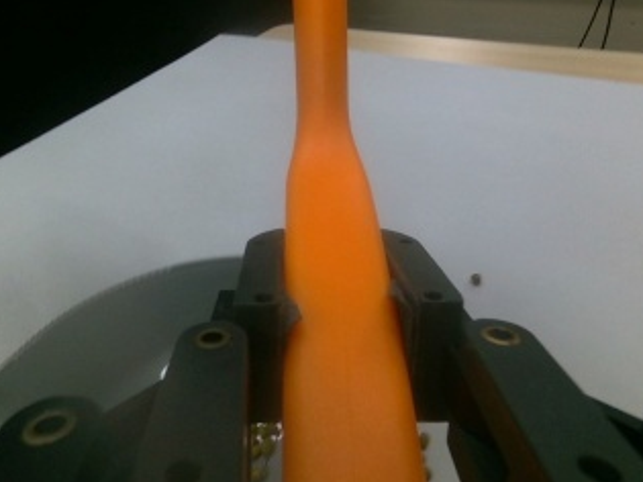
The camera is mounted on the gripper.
point (x=350, y=178) range from camera	0.123 m
point (x=231, y=209) camera range	0.268 m
camera depth of point (x=484, y=452)	0.067 m
distance from camera to point (x=343, y=237)	0.100 m
point (x=448, y=211) range from camera	0.242 m
measured depth of point (x=143, y=174)	0.312 m
distance camera to point (x=515, y=284)	0.201 m
Distance (point (x=143, y=174), point (x=350, y=178))	0.235 m
